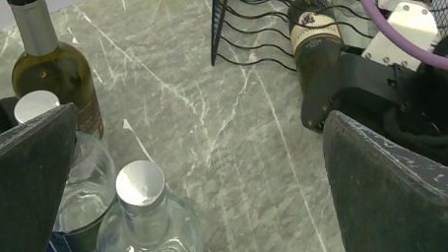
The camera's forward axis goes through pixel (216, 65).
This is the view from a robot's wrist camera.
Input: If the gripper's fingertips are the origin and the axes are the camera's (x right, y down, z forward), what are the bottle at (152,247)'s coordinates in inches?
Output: (-1.7, 4.8, 7.0)
